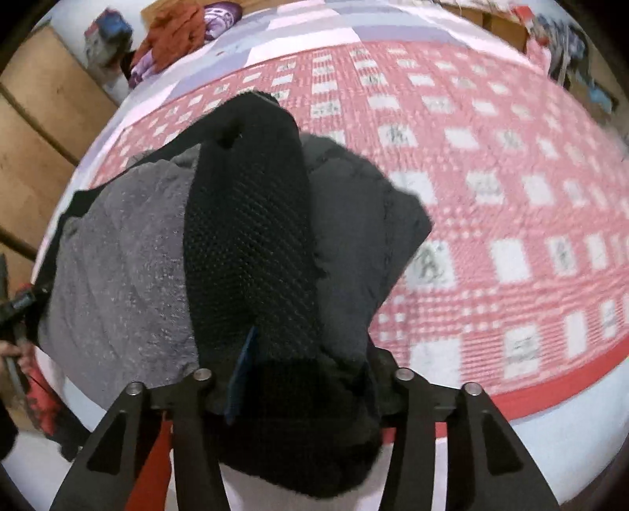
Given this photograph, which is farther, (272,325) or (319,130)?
(319,130)

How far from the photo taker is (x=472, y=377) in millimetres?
123

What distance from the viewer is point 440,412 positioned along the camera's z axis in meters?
0.064

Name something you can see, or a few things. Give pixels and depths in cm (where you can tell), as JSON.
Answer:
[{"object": "bed", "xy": [511, 197]}, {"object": "dark jacket", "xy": [243, 236], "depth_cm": 10.8}]

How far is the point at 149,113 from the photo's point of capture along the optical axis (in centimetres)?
49.4

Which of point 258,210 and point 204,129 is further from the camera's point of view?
point 204,129

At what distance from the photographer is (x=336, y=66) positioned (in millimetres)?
306

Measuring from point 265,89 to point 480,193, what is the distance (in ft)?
1.191

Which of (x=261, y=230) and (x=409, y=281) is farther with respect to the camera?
(x=409, y=281)

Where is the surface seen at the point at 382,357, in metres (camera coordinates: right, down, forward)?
(0.030, 0.037, 0.089)

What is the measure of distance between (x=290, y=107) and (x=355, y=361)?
0.323 m

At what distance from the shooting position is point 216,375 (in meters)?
0.077

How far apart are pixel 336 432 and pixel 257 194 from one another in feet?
0.354

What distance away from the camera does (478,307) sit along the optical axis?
0.455 ft

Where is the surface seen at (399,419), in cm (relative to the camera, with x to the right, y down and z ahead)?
(3.0, 4.9, 6.3)

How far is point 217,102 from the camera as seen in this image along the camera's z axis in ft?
1.189

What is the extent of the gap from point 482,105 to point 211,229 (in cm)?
35.7

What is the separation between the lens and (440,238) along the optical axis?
165 mm
